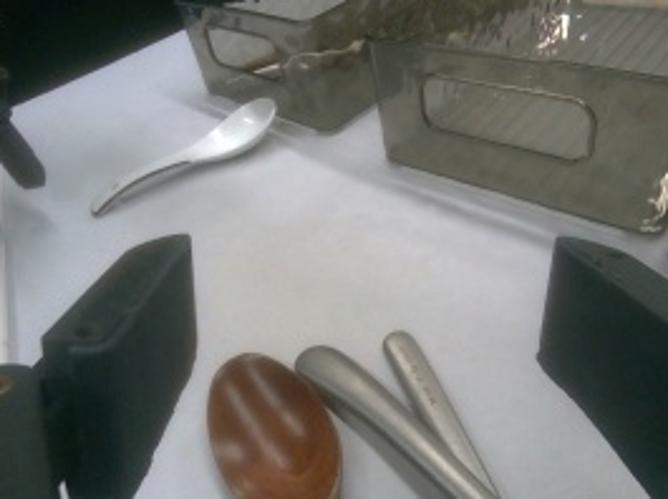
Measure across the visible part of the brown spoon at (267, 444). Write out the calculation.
Physical size ≈ 4.4 cm
Edge pixels: (211, 446), (339, 442)
Size in pixels = √((339 - 211)² + (446 - 442)²) = 128 px
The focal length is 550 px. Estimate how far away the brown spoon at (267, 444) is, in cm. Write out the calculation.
Depth = focal length · physical size / size in pixels = 550 · 4.4 / 128 = 18.9 cm
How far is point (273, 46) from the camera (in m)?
0.35
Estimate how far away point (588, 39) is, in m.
0.40
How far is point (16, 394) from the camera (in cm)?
6.2
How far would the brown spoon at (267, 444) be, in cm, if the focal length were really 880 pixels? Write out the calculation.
Depth = focal length · physical size / size in pixels = 880 · 4.4 / 128 = 30.3 cm
